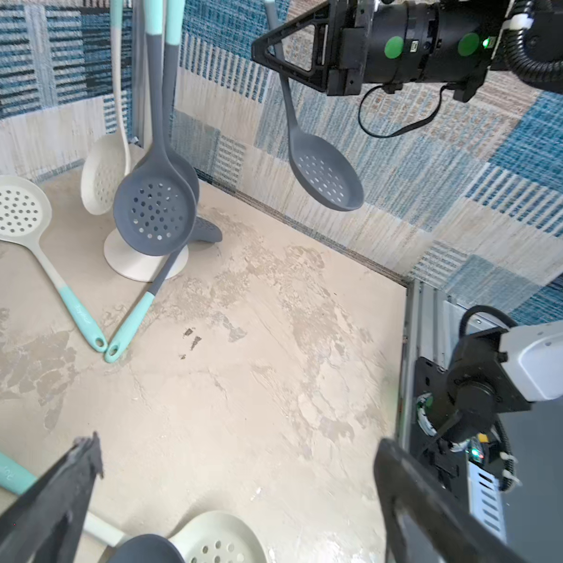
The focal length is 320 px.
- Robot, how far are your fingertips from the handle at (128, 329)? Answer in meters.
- The distance separating the handle at (128, 329) from the fingertips is 0.35 metres.
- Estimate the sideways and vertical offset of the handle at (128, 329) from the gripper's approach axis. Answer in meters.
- The sideways and vertical offset from the gripper's axis to the handle at (128, 329) is 0.14 metres to the left and 0.16 metres down.
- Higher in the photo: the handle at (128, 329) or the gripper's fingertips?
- The handle at (128, 329) is higher in the photo.
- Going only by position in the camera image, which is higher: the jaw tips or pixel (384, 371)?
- In the camera image, pixel (384, 371) appears higher than the jaw tips.
